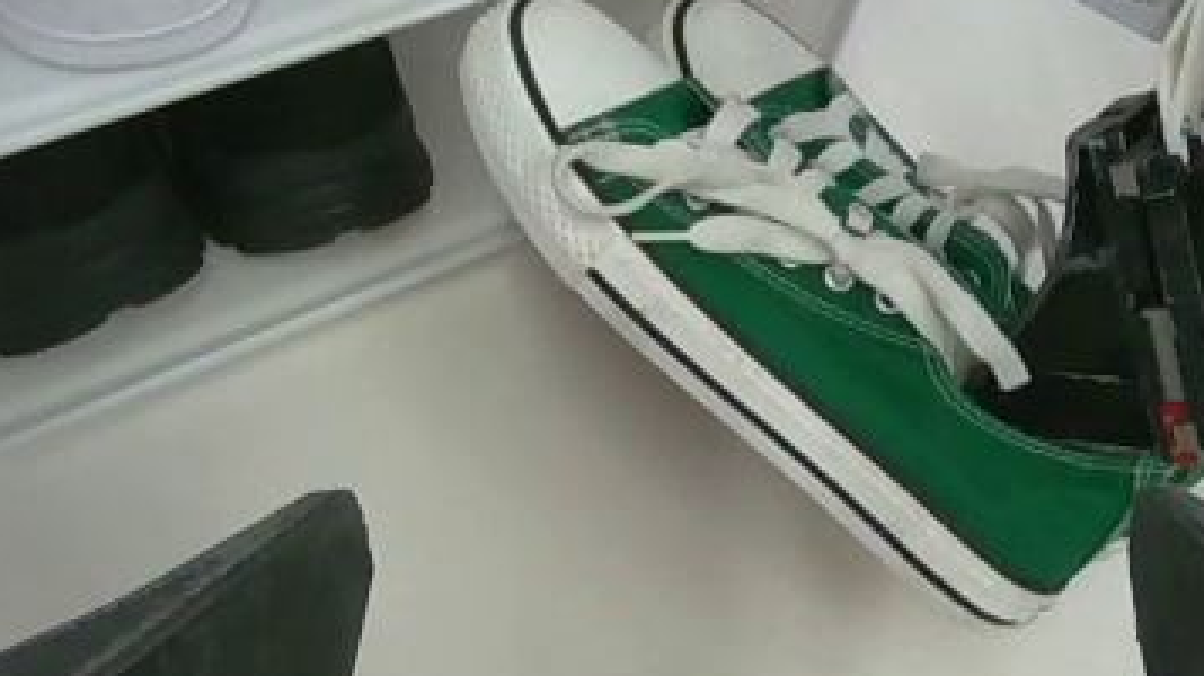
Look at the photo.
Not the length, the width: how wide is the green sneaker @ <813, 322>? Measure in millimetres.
82 millimetres

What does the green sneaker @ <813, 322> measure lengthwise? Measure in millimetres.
247 millimetres

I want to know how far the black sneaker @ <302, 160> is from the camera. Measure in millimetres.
469 millimetres

